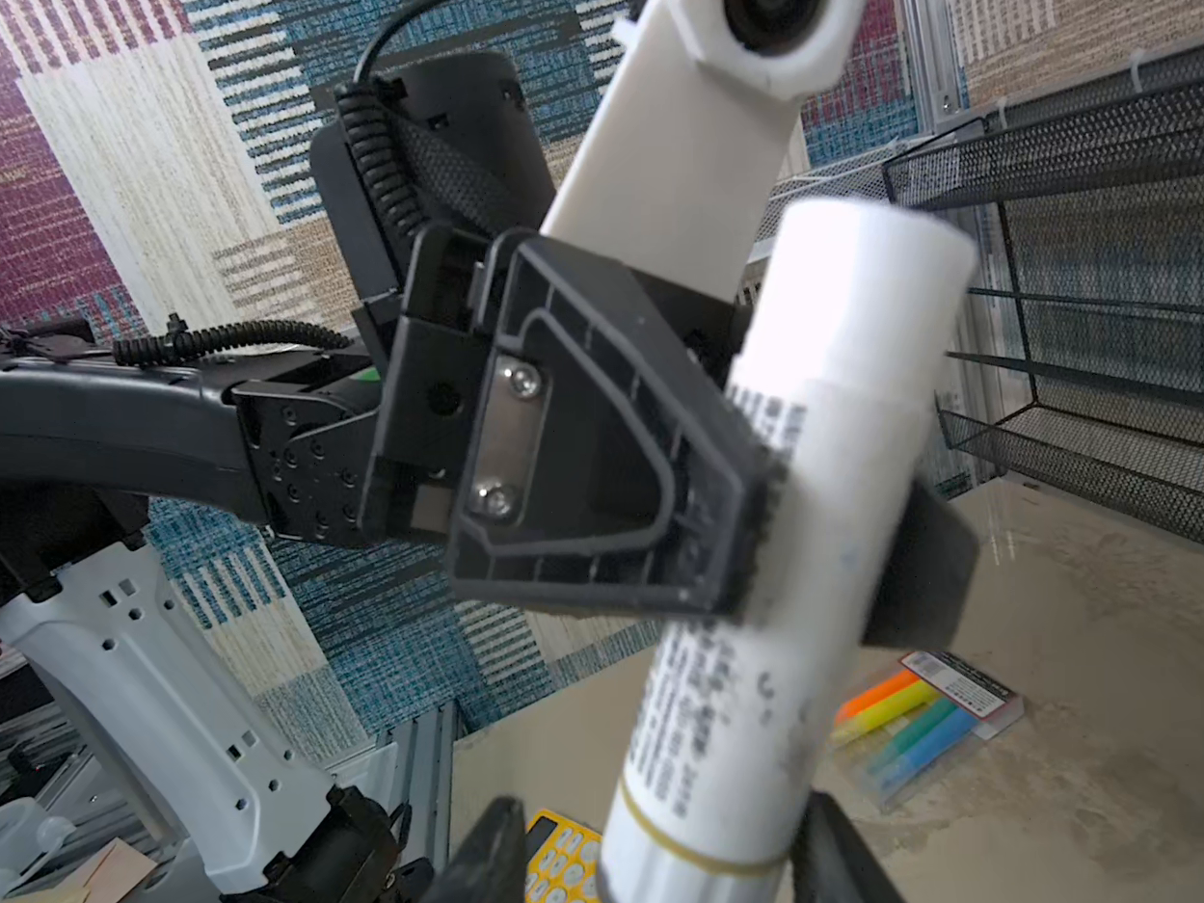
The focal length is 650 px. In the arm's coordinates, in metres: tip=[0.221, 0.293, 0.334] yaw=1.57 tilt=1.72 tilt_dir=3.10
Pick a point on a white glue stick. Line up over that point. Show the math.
White glue stick: at (836, 367)
Where the gripper would land: (654, 838)
Gap right in the image: about 0.038 m
Gap up in the image: about -0.002 m
Image right, in the arm's axes = (cos(yaw), sin(yaw)) = (cos(1.57), sin(1.57)) = (0.001, 1.000)
Image up, in the arm's axes = (-sin(yaw), cos(yaw)) = (-1.000, 0.001)
Move = gap right * image right + gap up * image up = 0.038 * (0.001, 1.000) + (-0.002) * (-1.000, 0.001) = (0.002, 0.038) m
Target = tip + move = (0.221, 0.293) + (0.002, 0.038) = (0.223, 0.331) m
Distance to move = sqrt(0.002^2 + 0.038^2) = 0.038 m
Lined up to begin with (within 0.02 m)? 0.038 >= 0.02, so no
